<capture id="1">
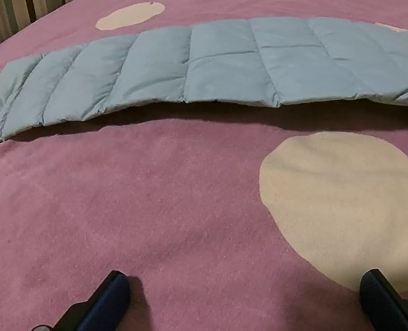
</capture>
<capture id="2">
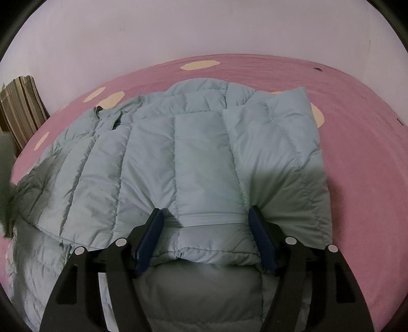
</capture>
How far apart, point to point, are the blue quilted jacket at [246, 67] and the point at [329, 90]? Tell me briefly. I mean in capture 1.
Looks like 2.3 inches.
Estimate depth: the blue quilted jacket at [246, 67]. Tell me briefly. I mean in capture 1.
Approximately 6.9 inches.
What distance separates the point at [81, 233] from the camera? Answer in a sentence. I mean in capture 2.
I'd say 4.1 inches.
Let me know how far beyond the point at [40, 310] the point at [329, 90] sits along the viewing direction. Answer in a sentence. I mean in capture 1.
That's about 1.7 inches.
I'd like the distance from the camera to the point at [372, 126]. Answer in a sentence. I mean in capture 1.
It's 5.7 inches away.
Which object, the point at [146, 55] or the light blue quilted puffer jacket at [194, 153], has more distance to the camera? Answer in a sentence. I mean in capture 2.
The point at [146, 55] is deeper.
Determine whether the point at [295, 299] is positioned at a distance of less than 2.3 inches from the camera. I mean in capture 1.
nope
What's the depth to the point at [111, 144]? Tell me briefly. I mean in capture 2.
6.6 inches, roughly.
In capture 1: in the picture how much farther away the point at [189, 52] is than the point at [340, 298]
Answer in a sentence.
I'd say 4.6 inches.
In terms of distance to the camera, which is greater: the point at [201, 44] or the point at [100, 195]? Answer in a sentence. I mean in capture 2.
The point at [201, 44] is deeper.
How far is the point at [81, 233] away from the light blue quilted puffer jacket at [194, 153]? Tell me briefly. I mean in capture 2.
Roughly 5.5 inches.
